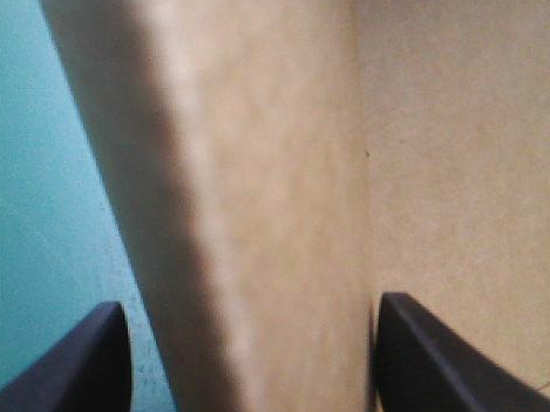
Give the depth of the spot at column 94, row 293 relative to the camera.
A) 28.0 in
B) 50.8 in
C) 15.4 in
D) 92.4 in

C) 15.4 in

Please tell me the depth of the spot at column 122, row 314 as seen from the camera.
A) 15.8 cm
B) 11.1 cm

B) 11.1 cm

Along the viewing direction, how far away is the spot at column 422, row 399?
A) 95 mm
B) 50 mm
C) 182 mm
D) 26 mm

A) 95 mm

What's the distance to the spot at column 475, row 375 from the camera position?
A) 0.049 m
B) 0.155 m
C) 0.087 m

C) 0.087 m

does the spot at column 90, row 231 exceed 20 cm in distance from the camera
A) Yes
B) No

A) Yes

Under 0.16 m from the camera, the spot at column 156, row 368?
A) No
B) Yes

A) No

